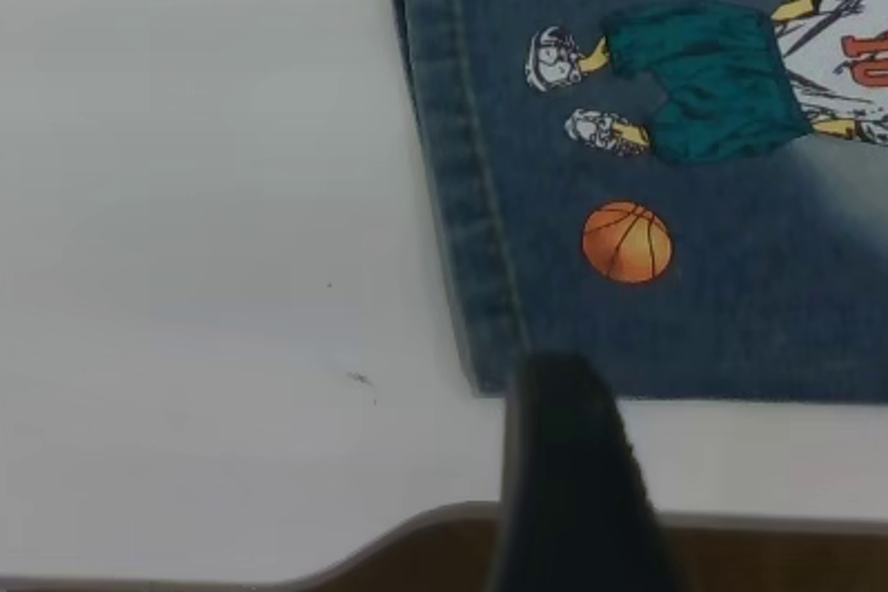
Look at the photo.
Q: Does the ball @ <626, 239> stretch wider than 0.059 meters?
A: no
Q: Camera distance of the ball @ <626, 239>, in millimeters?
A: Its depth is about 432 millimeters.
